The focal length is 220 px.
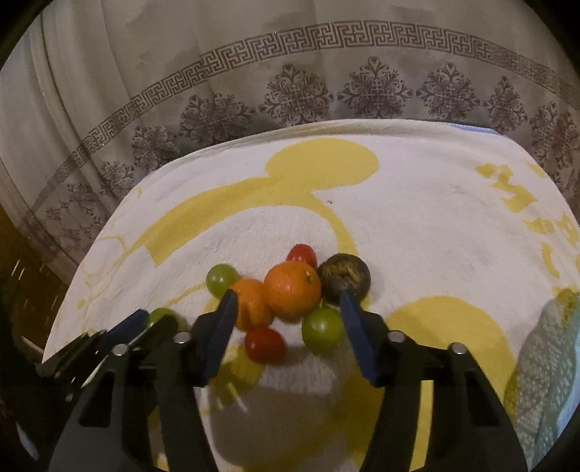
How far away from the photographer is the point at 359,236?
18.7 centimetres

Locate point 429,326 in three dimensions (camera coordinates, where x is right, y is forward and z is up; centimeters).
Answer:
(9.9, 12.3, -6.2)

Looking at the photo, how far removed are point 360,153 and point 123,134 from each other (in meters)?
0.514

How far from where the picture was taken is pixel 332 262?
6.20 inches

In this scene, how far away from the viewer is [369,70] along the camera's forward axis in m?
0.285

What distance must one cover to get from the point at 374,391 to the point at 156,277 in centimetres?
23.2

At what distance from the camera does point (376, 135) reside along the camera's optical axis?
29.1 cm

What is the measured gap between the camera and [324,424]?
0.339 ft

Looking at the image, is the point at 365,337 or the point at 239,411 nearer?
the point at 365,337

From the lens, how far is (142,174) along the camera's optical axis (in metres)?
0.460

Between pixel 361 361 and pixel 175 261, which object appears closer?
pixel 361 361

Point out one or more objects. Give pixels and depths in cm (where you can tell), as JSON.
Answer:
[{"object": "light blue cloth", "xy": [547, 363]}, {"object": "dark brown round fruit", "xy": [344, 278], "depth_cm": 14.6}]

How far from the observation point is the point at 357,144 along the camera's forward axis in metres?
0.288

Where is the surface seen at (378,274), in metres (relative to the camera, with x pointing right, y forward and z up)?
(0.071, 0.162, -0.028)

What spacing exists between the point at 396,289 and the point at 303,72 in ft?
1.246

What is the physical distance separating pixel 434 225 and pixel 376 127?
0.641 feet

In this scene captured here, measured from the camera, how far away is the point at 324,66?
299mm

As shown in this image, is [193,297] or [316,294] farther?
[193,297]
